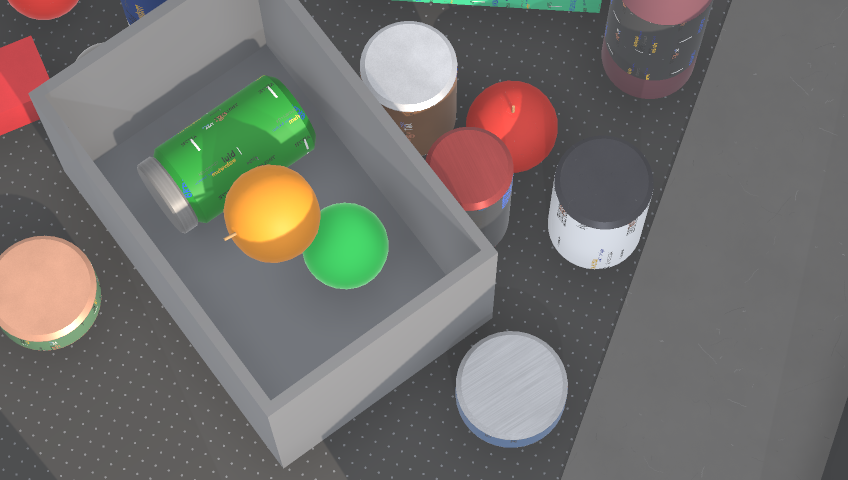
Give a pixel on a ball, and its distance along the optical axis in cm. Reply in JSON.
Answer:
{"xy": [347, 246], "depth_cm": 171.6}

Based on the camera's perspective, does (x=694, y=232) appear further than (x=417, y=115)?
Yes

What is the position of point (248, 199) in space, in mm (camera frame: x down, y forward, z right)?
(-30, 1681, -130)

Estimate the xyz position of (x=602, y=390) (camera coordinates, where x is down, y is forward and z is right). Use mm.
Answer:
(162, 2446, 192)

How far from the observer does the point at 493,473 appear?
1731 mm

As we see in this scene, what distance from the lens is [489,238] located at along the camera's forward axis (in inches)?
68.91

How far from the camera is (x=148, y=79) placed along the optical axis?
1.742m

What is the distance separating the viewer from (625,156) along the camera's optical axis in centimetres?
169.2

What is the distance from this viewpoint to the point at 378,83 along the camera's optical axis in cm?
171.1

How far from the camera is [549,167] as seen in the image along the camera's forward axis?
1.807 meters

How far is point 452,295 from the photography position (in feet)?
5.330

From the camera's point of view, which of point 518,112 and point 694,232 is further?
point 694,232

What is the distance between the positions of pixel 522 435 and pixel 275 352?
0.673 feet

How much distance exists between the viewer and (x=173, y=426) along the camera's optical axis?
1.744 m

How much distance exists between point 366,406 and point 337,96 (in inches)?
9.39

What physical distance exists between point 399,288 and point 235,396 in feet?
0.528

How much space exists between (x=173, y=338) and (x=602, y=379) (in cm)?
79.0

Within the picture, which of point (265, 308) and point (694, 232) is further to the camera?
point (694, 232)
